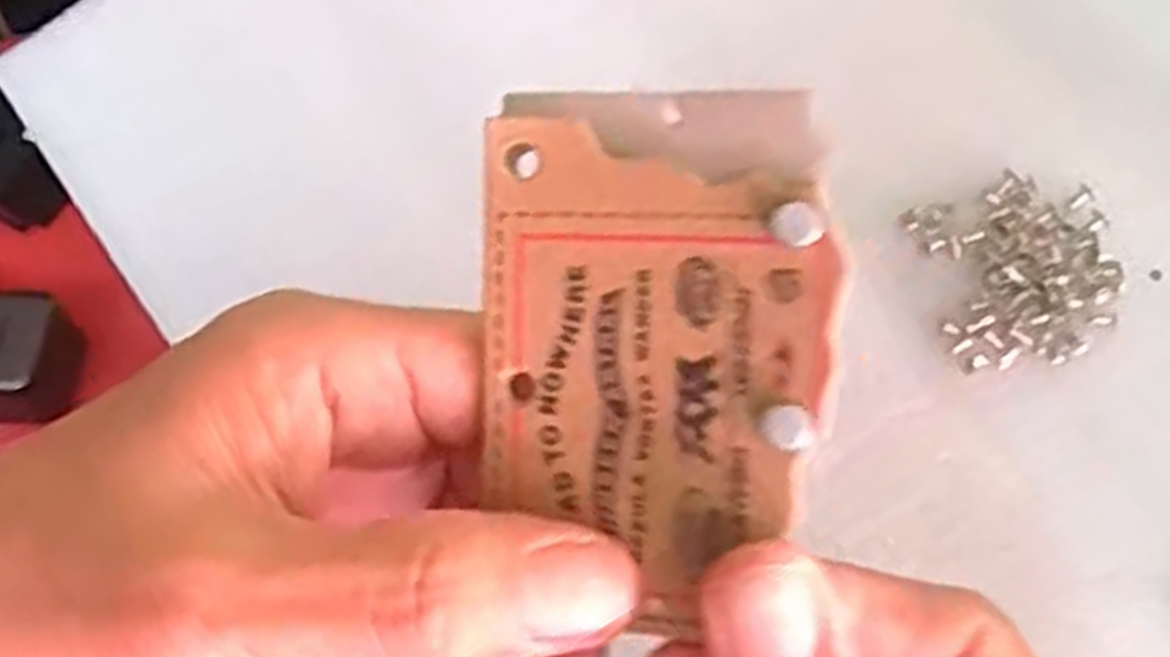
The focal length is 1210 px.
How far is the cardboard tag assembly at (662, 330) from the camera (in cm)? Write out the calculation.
Opposite edges: (669, 95), (669, 638)
Actual size ≈ 8.4 cm
Size in pixels = 638 − 95 = 543 px
Depth = focal length × actual size / size in pixels = 1210 × 8.4 / 543 = 18.7 cm
